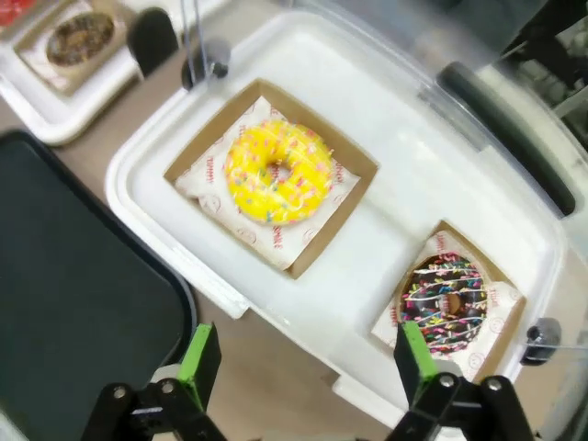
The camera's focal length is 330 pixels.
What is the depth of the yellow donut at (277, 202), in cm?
27.1
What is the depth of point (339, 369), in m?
0.26
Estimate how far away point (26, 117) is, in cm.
26.0
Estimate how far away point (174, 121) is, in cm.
27.9
